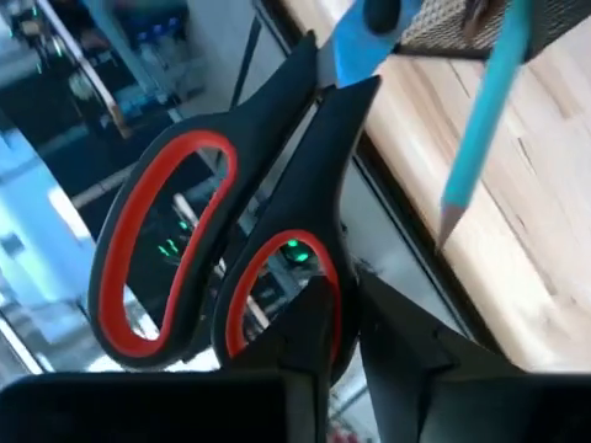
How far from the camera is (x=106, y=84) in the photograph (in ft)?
9.191

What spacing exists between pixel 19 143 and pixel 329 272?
133.84 inches

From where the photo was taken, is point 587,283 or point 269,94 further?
point 587,283

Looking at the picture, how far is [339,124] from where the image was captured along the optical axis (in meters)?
0.107

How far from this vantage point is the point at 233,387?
35 millimetres

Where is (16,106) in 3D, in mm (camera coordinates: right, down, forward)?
(-1932, -798, 2827)

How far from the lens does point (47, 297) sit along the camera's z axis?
2.877m

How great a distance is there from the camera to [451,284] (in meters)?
0.370

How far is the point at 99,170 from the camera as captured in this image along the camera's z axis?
2.935 m

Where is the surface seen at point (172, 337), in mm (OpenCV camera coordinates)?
(-31, 30, 103)

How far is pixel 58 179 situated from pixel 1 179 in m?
0.358

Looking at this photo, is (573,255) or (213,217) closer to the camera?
(213,217)

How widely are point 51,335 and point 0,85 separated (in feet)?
5.799

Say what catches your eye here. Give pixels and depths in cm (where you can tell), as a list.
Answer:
- teal pen (486, 117)
- red-handled scissors (315, 167): 10.6 cm

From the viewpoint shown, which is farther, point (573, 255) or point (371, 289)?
point (573, 255)

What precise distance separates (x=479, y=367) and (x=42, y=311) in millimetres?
3398

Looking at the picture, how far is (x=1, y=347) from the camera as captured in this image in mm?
2692

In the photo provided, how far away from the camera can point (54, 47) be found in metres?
2.827
